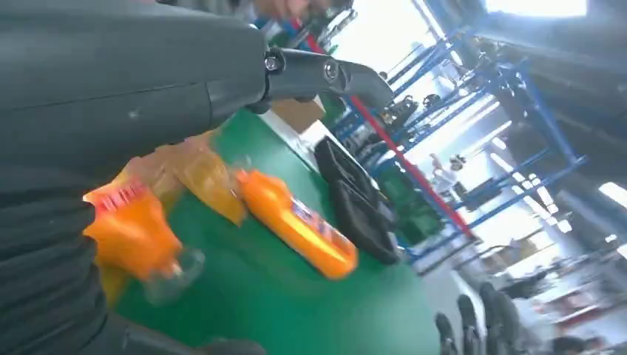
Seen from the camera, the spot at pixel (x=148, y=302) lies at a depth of 0.299 metres.
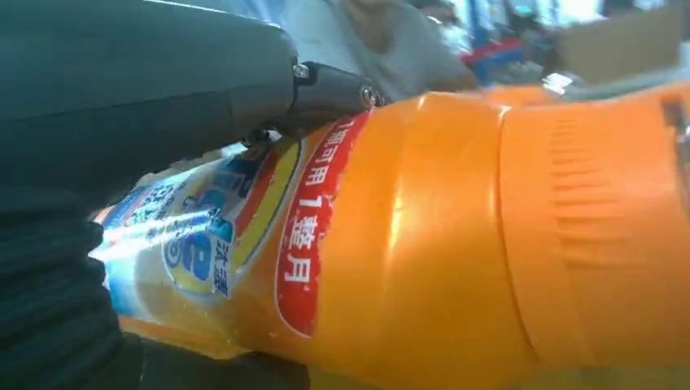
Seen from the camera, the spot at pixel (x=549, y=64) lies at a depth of 0.634 metres.
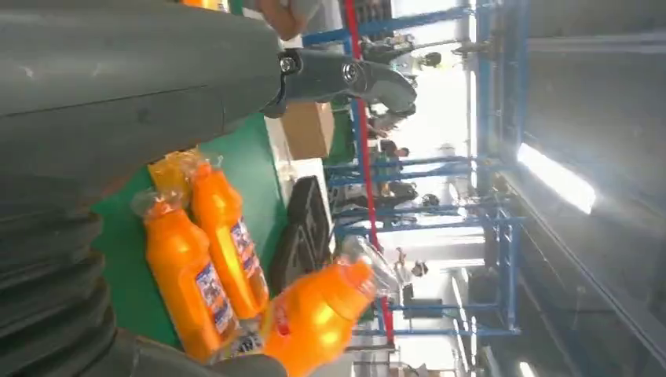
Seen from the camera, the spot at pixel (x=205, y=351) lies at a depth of 0.429 metres.
